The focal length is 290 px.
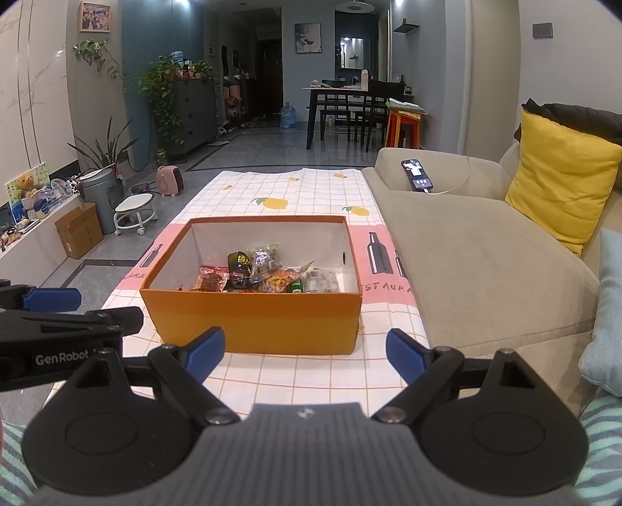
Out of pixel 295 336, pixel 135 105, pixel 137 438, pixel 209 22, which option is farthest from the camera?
pixel 209 22

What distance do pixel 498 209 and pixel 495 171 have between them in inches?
13.28

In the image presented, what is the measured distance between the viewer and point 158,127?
8.561 feet

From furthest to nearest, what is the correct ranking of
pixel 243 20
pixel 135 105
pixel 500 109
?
pixel 243 20
pixel 135 105
pixel 500 109

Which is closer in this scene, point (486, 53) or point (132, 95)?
point (486, 53)

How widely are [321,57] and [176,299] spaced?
509.1 cm

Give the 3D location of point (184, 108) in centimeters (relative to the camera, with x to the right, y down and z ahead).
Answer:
(-135.8, -170.7, 271.8)

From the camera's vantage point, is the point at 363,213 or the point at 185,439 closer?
the point at 185,439

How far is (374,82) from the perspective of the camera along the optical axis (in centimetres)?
265.8

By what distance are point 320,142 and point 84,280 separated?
3152 mm

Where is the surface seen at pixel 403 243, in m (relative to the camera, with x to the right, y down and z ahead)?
(0.230, -0.045, 0.668)

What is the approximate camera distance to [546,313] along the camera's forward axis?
16.99 inches

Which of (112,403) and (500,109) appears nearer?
(112,403)

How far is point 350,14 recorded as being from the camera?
11.975 feet

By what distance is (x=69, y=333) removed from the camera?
0.086m

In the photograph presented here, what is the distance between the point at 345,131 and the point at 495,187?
11.968ft

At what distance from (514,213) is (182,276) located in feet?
3.280

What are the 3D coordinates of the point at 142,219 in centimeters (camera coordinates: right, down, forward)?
(-104.6, -27.2, 163.9)

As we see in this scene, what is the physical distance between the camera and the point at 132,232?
5.201 ft

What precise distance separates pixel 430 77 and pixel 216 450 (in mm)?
3053

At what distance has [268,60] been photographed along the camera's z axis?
16.025 ft

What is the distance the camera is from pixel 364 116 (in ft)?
10.989

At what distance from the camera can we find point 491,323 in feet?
1.450
